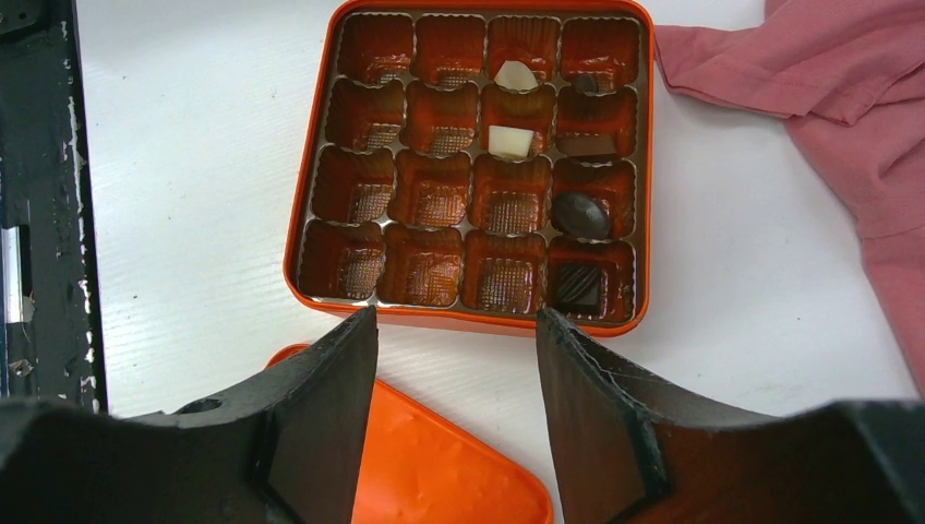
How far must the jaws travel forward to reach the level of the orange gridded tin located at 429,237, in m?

0.102

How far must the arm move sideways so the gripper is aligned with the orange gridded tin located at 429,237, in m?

0.016 left

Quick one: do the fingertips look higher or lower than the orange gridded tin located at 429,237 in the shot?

lower

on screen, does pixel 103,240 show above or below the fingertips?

above

